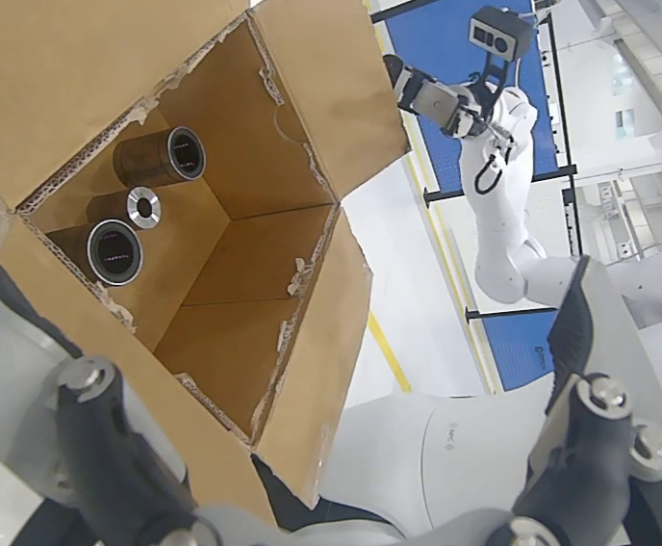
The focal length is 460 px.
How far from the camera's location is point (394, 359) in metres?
2.87

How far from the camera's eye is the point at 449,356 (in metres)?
3.79

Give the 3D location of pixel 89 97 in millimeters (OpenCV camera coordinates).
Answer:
(-125, -91, 237)

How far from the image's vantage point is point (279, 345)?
16.16 inches

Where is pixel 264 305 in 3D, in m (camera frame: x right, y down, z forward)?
(-0.065, 0.031, 0.455)

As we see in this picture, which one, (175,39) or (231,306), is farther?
(231,306)

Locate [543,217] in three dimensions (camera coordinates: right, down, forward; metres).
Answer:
(1.615, -0.422, 3.400)

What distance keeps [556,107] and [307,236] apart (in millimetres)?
2904

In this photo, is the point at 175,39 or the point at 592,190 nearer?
the point at 175,39

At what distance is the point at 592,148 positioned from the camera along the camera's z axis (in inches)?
233.66

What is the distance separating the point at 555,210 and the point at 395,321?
1528 mm

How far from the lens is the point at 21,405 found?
78mm

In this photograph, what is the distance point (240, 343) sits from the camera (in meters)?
0.43

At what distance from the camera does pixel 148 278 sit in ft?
1.54

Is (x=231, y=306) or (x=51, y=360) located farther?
(x=231, y=306)

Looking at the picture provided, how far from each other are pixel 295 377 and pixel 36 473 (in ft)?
1.08

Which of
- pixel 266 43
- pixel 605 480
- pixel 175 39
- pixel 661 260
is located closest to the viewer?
pixel 605 480

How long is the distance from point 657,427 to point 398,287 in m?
3.01

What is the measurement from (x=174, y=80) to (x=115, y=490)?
30.8cm

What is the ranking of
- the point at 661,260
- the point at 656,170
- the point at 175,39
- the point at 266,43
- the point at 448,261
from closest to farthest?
the point at 175,39, the point at 266,43, the point at 661,260, the point at 448,261, the point at 656,170

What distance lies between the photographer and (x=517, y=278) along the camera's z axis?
761 mm

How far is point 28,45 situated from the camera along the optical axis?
0.20 meters

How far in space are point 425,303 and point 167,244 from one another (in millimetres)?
3125
